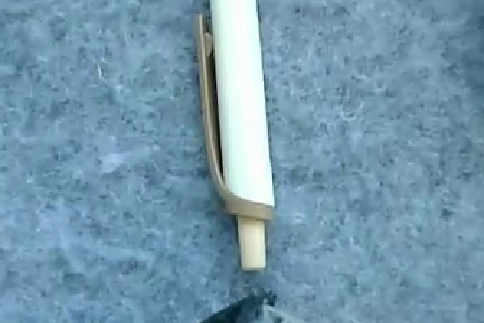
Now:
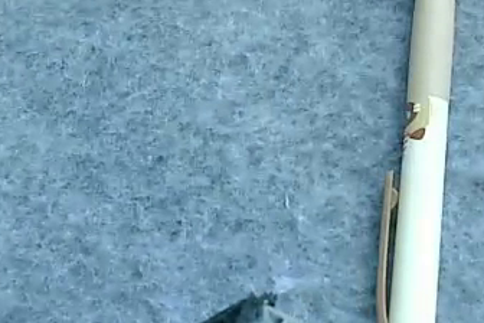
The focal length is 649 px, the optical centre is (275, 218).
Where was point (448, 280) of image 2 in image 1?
[282, 120]
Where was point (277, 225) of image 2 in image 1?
[95, 101]
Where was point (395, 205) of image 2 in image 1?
[211, 51]
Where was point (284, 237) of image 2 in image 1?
[105, 112]
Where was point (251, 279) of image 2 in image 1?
[79, 164]
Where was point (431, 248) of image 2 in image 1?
[254, 90]
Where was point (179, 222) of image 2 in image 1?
out of view
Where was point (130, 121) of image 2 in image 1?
out of view
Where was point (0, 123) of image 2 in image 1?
out of view
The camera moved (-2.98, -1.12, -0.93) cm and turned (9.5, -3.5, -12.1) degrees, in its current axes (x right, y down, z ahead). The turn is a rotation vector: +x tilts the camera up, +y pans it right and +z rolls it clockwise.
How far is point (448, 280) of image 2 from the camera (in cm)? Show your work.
Match in image 1: (282, 120)
Lens distortion: small
With the camera's turn undone = (282, 120) rotated by (-9.5, 3.5, 12.1) degrees = (330, 235)
Disparity in x = 330 - 448 = -118 px
Pixels from centre = 330 - 275 = 55 px
Depth = (focal length · move right - pixels from centre · move ahead) / disparity = (649 · (-2.98) - 55 · (-0.93)) / (-118) = (-1934.02 - (-51.15)) / (-118) = -1882.87 / (-118) = 16.0 cm
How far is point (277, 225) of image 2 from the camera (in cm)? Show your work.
Match in image 1: (95, 101)
Lens distortion: small
With the camera's turn undone = (95, 101) rotated by (-9.5, 3.5, 12.1) degrees = (156, 180)
Disparity in x = 156 - 277 = -121 px
Pixels from centre = 156 - 275 = -119 px
Depth = (focal length · move right - pixels from centre · move ahead) / disparity = (649 · (-2.98) - (-119) · (-0.93)) / (-121) = (-1934.02 - 110.67) / (-121) = -2044.69 / (-121) = 16.9 cm
